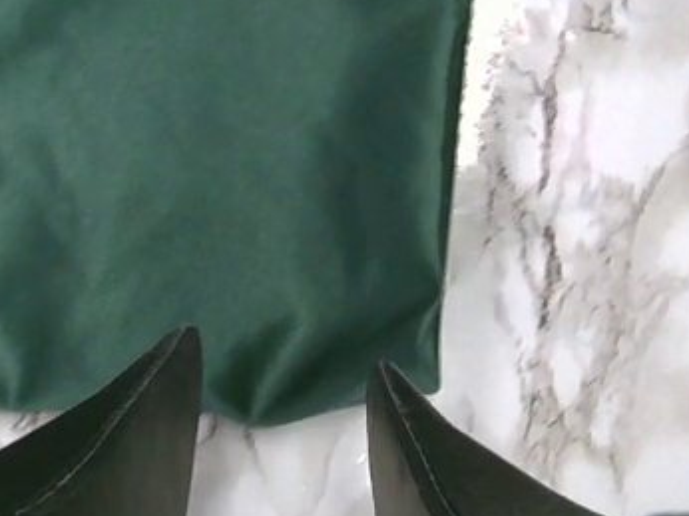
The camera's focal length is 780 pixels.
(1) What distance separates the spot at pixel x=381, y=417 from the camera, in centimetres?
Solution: Close to 11.7 centimetres.
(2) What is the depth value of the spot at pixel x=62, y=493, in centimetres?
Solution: 8.2 centimetres, roughly.
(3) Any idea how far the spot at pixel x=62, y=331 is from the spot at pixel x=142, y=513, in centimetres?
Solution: About 12.1 centimetres, straight-line.
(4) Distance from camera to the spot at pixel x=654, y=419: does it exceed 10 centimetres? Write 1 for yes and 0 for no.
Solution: 1
